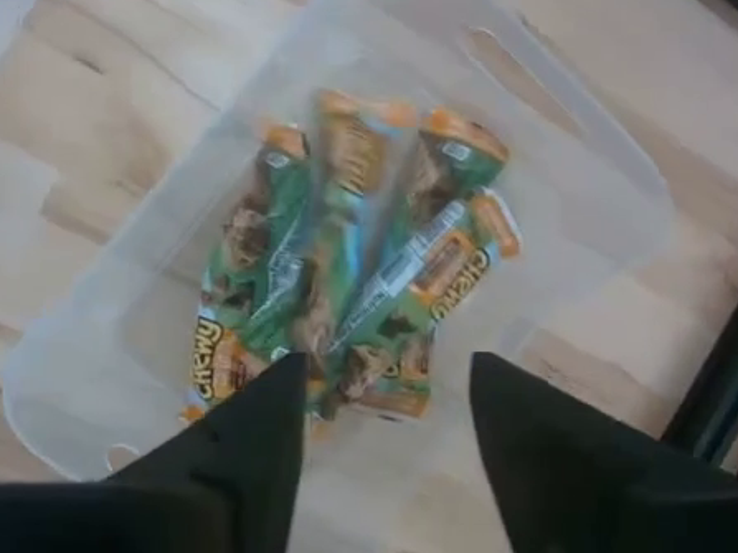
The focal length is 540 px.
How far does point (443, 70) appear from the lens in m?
0.250

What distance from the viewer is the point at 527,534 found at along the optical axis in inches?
3.24

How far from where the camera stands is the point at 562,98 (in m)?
0.263

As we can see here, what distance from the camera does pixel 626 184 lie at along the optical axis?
275 millimetres

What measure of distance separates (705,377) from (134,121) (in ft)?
1.022

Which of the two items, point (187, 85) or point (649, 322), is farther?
point (649, 322)

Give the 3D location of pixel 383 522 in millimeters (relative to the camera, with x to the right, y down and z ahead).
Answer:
(7, 123, 267)

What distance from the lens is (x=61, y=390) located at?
0.755 feet

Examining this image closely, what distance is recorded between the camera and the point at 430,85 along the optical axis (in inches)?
9.82

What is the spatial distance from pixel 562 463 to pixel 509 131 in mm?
214

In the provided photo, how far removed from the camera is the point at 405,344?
8.77 inches

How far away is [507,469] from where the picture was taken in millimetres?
89

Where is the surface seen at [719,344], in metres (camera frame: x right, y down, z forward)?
(0.186, 0.036, 0.294)

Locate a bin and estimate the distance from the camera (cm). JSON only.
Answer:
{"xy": [568, 132], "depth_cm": 26.6}

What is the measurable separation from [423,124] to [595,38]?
103 mm

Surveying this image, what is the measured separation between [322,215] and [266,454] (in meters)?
0.152

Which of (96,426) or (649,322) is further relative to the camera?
(649,322)

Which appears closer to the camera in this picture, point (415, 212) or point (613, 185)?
point (415, 212)
